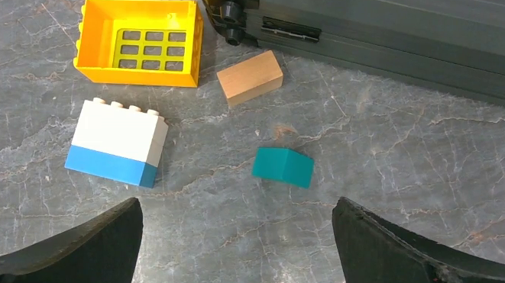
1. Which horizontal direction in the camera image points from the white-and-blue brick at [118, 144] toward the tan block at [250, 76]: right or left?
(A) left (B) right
(B)
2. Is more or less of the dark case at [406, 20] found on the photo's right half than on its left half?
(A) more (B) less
(A)
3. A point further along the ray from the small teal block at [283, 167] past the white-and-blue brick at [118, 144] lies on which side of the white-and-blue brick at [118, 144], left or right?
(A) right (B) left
(B)
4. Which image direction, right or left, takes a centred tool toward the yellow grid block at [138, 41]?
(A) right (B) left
(B)
